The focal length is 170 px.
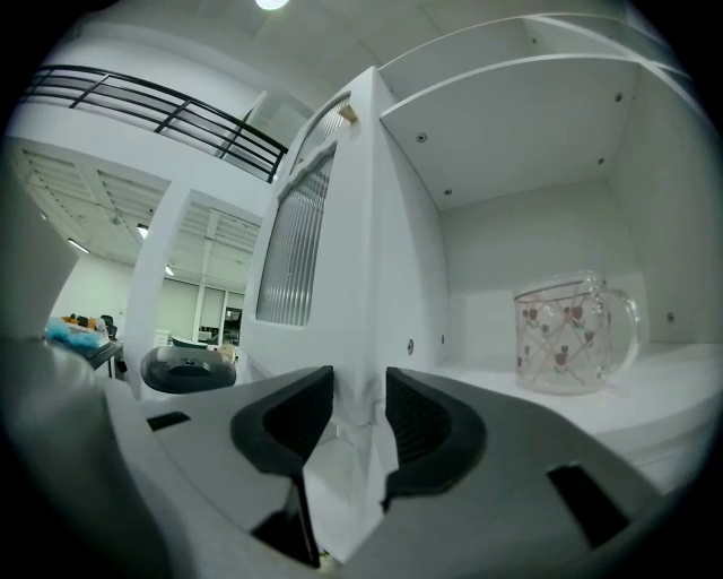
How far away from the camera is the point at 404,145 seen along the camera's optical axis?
0.204 meters

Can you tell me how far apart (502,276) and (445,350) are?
15.8 cm

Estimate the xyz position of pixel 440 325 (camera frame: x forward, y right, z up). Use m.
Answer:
(0.233, 0.112, -0.058)

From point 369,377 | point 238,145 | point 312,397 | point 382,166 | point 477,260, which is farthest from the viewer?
point 238,145

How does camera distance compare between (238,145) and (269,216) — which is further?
(238,145)

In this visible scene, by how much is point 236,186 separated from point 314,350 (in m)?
2.061

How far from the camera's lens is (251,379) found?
243mm

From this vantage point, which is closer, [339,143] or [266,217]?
[339,143]

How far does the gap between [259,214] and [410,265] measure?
6.417 feet

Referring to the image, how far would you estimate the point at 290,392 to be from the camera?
0.205 ft

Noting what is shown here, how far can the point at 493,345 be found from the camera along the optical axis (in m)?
0.232

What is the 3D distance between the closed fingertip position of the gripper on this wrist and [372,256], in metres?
0.077

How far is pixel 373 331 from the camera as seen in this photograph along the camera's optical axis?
10.8 centimetres

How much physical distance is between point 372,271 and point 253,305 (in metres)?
0.239

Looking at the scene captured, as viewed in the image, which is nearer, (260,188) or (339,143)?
(339,143)

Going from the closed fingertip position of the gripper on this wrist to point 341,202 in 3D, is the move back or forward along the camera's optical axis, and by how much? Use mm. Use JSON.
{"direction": "forward", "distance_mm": 28}

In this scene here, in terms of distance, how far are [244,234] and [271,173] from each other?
3.015 ft

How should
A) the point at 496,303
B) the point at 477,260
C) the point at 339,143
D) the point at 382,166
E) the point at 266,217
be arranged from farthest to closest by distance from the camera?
the point at 266,217
the point at 477,260
the point at 496,303
the point at 339,143
the point at 382,166

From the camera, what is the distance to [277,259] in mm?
246

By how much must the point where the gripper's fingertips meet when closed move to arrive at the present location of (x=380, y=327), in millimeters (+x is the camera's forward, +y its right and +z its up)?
(7, 19, 24)

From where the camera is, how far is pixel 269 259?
27.0 cm

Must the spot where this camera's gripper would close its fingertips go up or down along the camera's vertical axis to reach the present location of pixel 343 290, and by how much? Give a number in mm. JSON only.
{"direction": "up", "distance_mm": 50}

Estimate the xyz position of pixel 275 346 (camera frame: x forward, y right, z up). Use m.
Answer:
(0.153, -0.087, -0.061)

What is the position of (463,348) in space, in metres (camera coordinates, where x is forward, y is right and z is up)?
(0.261, 0.174, -0.110)

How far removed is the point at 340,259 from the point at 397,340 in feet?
0.245

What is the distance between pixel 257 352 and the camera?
0.181 m

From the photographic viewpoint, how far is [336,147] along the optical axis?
202 mm
